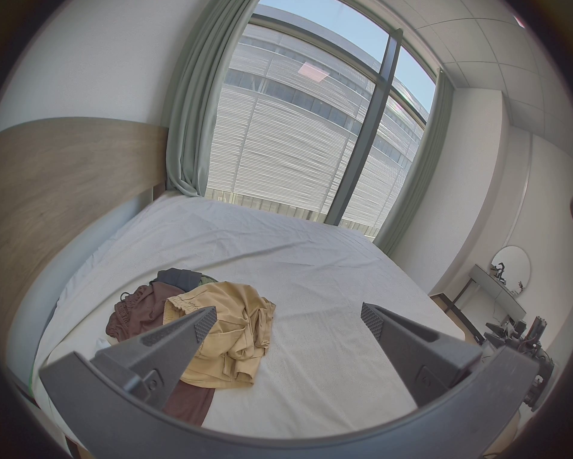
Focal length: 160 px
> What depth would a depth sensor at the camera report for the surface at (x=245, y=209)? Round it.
It's about 1.2 metres away.
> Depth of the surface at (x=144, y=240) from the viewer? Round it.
Its depth is about 0.5 metres.
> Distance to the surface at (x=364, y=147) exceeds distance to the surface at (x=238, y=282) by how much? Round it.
Close to 0.8 metres.
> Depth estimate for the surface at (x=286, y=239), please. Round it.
I'd estimate 1.0 metres.
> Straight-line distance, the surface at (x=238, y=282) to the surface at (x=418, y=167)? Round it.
Looks like 2.2 metres.
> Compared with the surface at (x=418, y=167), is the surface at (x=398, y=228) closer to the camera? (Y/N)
N
